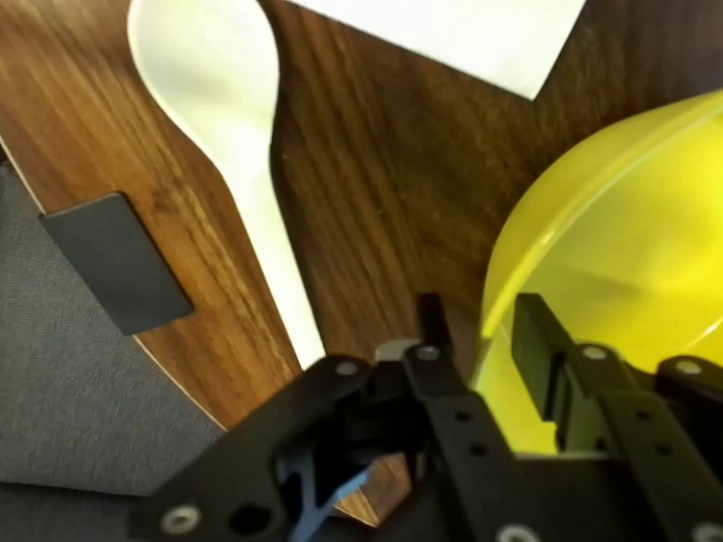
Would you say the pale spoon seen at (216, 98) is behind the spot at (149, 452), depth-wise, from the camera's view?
No

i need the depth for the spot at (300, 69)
Approximately 165 mm

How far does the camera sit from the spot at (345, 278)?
Approximately 205 mm

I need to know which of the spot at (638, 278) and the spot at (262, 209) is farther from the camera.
The spot at (638, 278)

